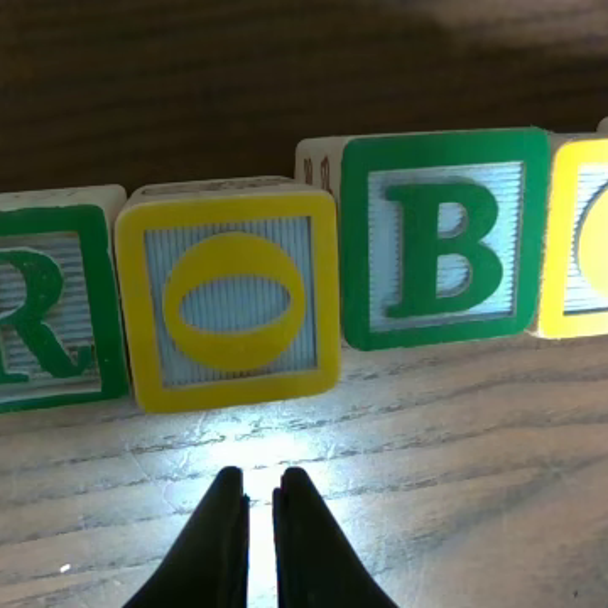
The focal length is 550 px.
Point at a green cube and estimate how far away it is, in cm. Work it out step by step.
Location: (439, 193)
Opposite edges: (422, 135), (431, 344)
Apparent size = sqrt((431 - 422)^2 + (344 - 135)^2) = 209 px
True size: about 3.0 cm
Depth = focal length * true size / apparent size = 550 * 3.0 / 209 = 7.9 cm
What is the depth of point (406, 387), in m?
0.12
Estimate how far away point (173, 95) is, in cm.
9.4
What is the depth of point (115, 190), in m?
0.09
